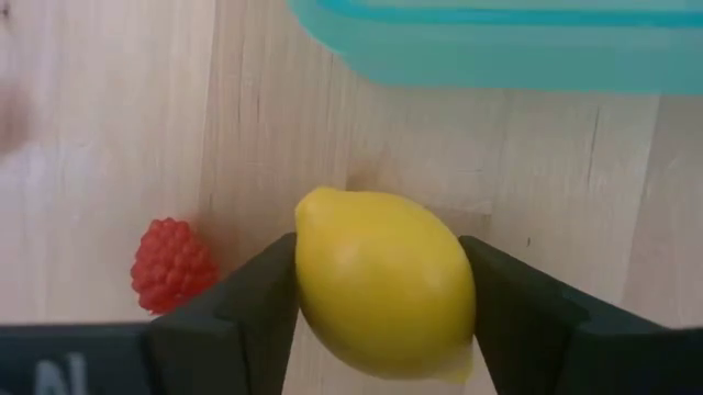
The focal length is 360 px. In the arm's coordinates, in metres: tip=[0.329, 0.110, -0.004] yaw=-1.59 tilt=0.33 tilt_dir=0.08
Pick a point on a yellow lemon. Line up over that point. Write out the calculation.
Yellow lemon: pixel (385, 269)
Where the gripper would land: (384, 255)
Error right in the picture ≈ -0.002 m
Error up in the picture ≈ 0.003 m
Picture right, in the arm's axes = (cos(yaw), sin(yaw)) = (cos(-1.59), sin(-1.59)) = (-0.019, -1.000)
Picture up, in the arm's axes = (-sin(yaw), cos(yaw)) = (1.000, -0.019)
Move = error right × picture right + error up × picture up = -0.002 × (-0.019, -1.000) + 0.003 × (1.000, -0.019) = (0.003, 0.002) m
Target = tip + move = (0.329, 0.110) + (0.003, 0.002) = (0.332, 0.112) m
Distance to move = √(0.003² + 0.002²) = 0.004 m
Lined up already (within 0.02 m)? 0.004 < 0.02, so yes
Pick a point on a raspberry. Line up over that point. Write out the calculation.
Raspberry: pixel (174, 269)
Where the gripper would land: (384, 255)
Error right in the picture ≈ -0.061 m
Error up in the picture ≈ -0.002 m
Picture right, in the arm's axes = (cos(yaw), sin(yaw)) = (cos(-1.59), sin(-1.59)) = (-0.019, -1.000)
Picture up, in the arm's axes = (-sin(yaw), cos(yaw)) = (1.000, -0.019)
Move = error right × picture right + error up × picture up = -0.061 × (-0.019, -1.000) + (-0.002) × (1.000, -0.019) = (-0.001, 0.061) m
Target = tip + move = (0.329, 0.110) + (-0.001, 0.061) = (0.328, 0.171) m
Distance to move = √((-0.001)² + 0.061²) = 0.061 m
Lined up already (within 0.02 m)? 0.061 ≥ 0.02, so no
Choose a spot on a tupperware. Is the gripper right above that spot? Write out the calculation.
Tupperware: pixel (616, 45)
Where the gripper would land: (384, 255)
Error right in the picture ≈ 0.073 m
Error up in the picture ≈ 0.065 m
Picture right, in the arm's axes = (cos(yaw), sin(yaw)) = (cos(-1.59), sin(-1.59)) = (-0.019, -1.000)
Picture up, in the arm's axes = (-sin(yaw), cos(yaw)) = (1.000, -0.019)
Move = error right × picture right + error up × picture up = 0.073 × (-0.019, -1.000) + 0.065 × (1.000, -0.019) = (0.064, -0.074) m
Target = tip + move = (0.329, 0.110) + (0.064, -0.074) = (0.393, 0.036) m
Distance to move = √(0.064² + (-0.074)²) = 0.098 m
Lined up (within 0.02 m)? 0.098 ≥ 0.02, so no
